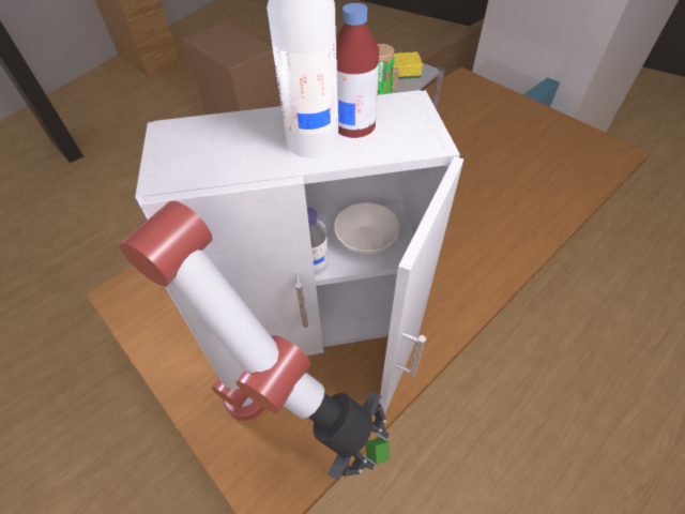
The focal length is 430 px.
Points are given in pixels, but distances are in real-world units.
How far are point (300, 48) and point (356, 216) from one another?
409 mm

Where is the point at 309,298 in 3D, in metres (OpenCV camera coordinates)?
(-0.061, 0.076, 0.806)

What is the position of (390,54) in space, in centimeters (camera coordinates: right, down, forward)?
(10.7, -45.4, 97.1)

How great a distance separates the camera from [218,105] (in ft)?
7.687

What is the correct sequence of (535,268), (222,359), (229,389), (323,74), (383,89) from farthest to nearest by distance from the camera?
(535,268) → (383,89) → (229,389) → (222,359) → (323,74)

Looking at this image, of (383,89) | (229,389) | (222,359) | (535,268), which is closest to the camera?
(222,359)

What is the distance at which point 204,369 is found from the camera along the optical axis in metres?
0.975

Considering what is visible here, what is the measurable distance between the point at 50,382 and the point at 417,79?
5.933ft

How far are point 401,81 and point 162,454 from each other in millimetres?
1506

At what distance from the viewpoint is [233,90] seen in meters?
2.108

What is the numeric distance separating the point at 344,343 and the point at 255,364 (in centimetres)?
48.1

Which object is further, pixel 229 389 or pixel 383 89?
pixel 383 89

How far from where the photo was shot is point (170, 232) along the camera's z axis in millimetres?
480

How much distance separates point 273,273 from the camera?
728 mm

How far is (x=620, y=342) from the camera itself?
1.835m

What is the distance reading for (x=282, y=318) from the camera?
33.26 inches

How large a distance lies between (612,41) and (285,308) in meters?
1.607

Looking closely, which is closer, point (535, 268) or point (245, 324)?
point (245, 324)

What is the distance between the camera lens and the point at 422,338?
65.1 centimetres

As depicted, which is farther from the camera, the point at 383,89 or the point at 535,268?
the point at 535,268

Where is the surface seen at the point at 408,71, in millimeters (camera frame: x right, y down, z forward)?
(168, -474, 1109)

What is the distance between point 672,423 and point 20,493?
93.58 inches

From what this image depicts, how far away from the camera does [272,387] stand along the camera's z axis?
1.773ft
